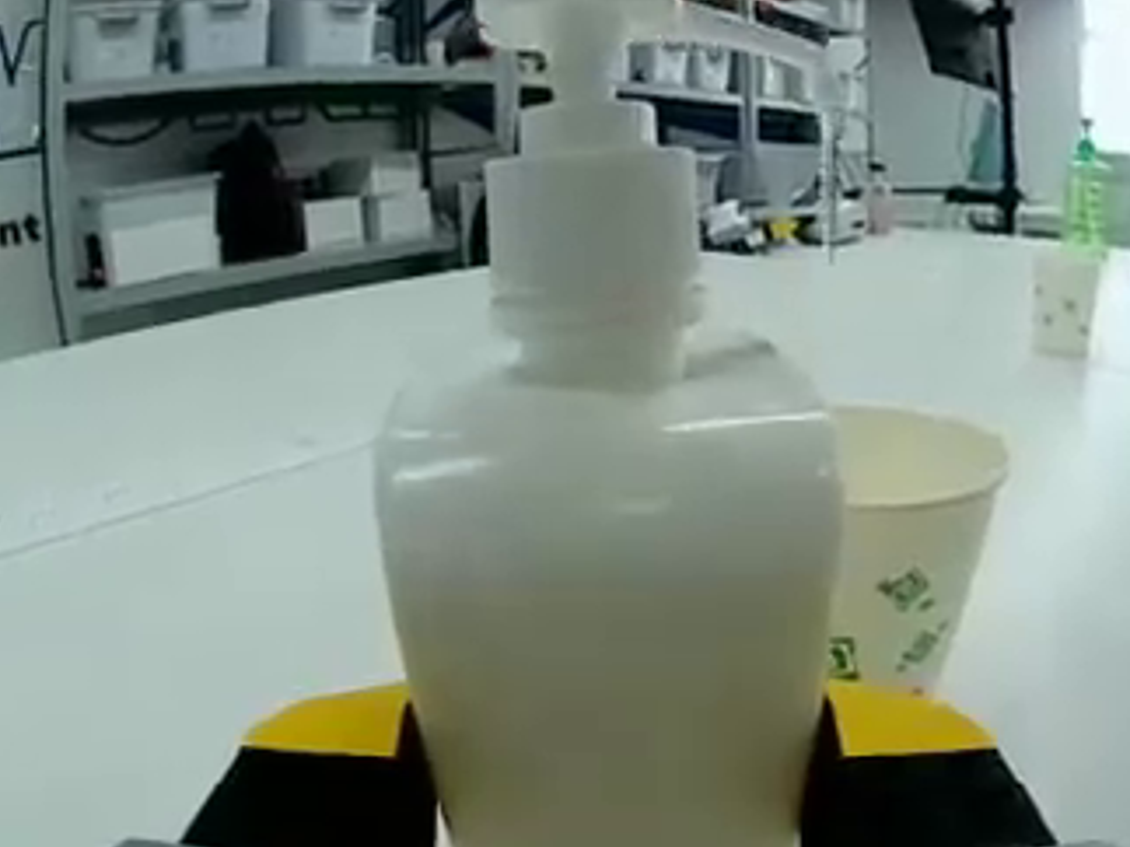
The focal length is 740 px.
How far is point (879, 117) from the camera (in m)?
4.90
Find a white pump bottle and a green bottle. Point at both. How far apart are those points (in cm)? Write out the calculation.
White pump bottle: at (610, 505), depth ≈ 8.2 cm
Green bottle: at (1089, 173), depth ≈ 112.2 cm
Offset in the image plane ≈ 92.6 cm
Depth offset = 112.2 − 8.2 = 104.0 cm
Total distance = √(offset in the image plane² + depth offset²) = √(92.6² + 104.0²) = 139.3 cm
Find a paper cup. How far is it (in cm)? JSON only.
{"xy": [921, 470], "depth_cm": 19.4}
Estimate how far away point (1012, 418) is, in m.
0.44
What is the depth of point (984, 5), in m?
1.80
